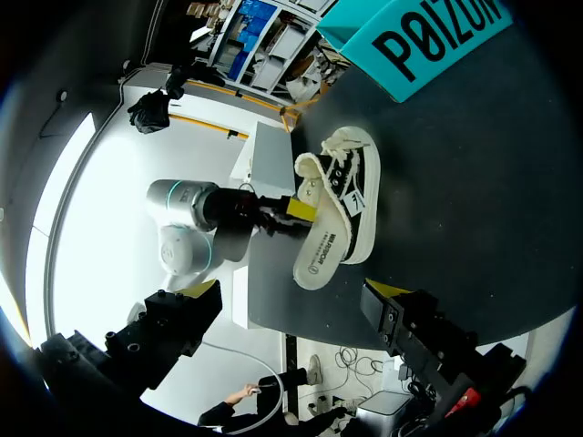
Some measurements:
> How far away does the spot at (358, 171) sit from the point where this was shot? Use meters. A rough figure will do. Just the number.
0.29
> Estimate the true distance between the spot at (271, 131) and the spot at (221, 174). Use meters. A rough figure will do. Just the number.
1.26
> Need to know how much deeper the spot at (271, 131) is than the spot at (168, 303). Use meters. A rough figure will do. Just the number.
0.58
